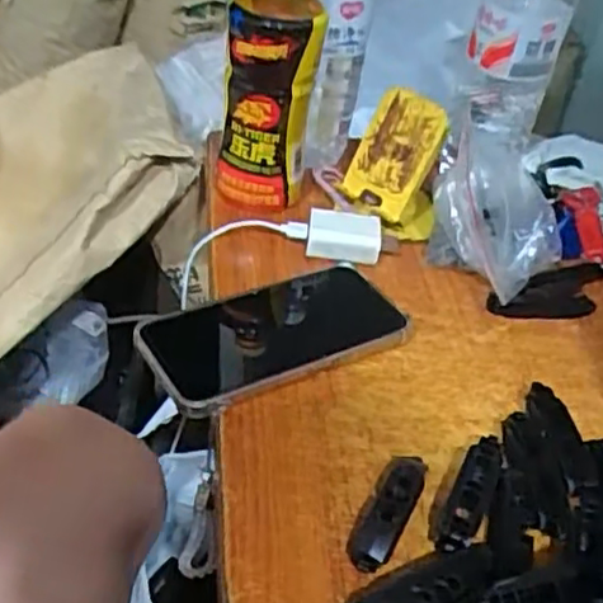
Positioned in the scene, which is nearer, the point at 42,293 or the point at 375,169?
the point at 375,169

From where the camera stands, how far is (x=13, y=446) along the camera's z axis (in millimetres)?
396

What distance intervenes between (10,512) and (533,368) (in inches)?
13.21

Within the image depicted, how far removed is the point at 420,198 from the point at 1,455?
1.361 feet

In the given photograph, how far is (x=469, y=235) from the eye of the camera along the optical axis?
0.578m

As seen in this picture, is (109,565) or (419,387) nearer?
(109,565)

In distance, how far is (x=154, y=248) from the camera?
84.1cm

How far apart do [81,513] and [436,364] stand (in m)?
0.247

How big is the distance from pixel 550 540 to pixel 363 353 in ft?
0.515

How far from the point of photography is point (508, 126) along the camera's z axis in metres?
0.666

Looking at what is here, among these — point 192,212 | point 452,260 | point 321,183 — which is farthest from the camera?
point 192,212

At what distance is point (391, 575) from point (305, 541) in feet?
0.150

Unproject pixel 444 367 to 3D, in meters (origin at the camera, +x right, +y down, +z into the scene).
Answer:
(0.093, 0.043, 0.515)

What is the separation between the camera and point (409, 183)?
60.0cm

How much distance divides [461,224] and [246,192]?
164 mm

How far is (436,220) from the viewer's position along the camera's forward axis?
2.059 ft

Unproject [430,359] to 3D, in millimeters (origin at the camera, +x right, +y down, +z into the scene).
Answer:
(84, 38, 519)

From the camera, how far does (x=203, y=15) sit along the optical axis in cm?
133.1

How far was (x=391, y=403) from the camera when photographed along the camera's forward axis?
0.482 m

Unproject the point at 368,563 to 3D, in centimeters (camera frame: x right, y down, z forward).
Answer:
(3.2, 12.6, 37.7)

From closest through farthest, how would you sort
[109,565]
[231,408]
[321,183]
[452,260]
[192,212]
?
[109,565], [231,408], [452,260], [321,183], [192,212]

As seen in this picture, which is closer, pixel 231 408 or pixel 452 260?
pixel 231 408

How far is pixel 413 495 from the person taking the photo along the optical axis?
41.1 cm
